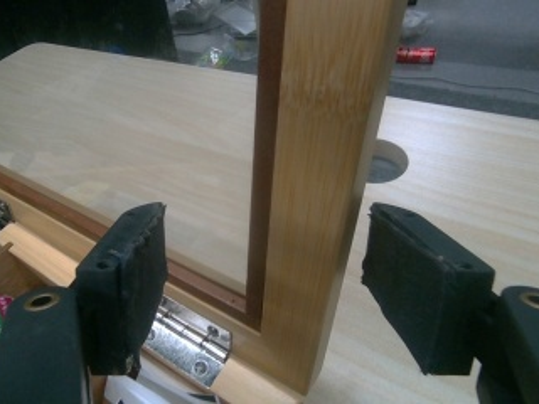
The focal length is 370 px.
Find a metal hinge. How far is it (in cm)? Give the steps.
Position in the image: (187, 340)
Opposite edges: (173, 367), (201, 317)
Size in pixels = sqrt((201 - 173)^2 + (367 - 317)^2) = 57 px
Actual size ≈ 2.0 cm
Depth = focal length * actual size / size in pixels = 370 * 2.0 / 57 = 13.0 cm
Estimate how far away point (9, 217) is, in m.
0.185
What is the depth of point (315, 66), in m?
0.069
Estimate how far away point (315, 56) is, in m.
0.068
